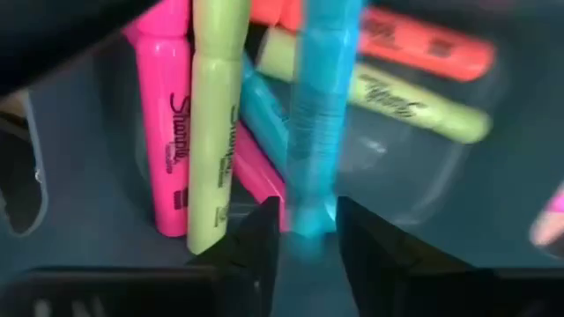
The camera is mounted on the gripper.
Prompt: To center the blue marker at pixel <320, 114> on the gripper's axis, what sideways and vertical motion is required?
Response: Right: 1 mm, up: 38 mm.

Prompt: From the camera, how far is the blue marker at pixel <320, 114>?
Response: 90 mm.

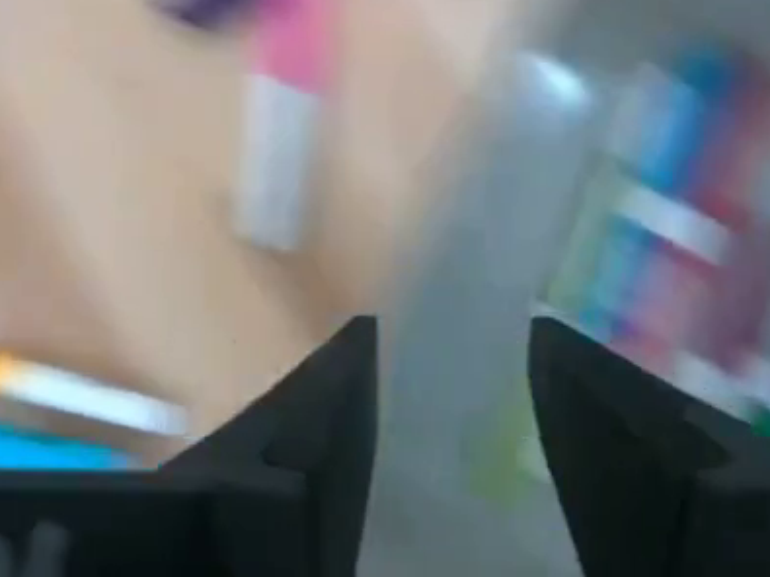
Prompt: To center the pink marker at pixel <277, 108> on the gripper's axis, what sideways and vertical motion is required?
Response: Left: 49 mm, up: 20 mm.

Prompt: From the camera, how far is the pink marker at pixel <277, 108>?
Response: 207 mm.

